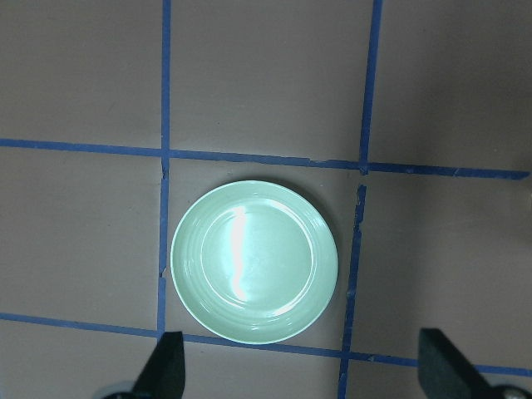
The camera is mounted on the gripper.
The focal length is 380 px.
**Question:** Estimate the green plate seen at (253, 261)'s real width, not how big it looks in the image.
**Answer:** About 8.1 inches.

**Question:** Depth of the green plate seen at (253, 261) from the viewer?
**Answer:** About 19.0 inches.

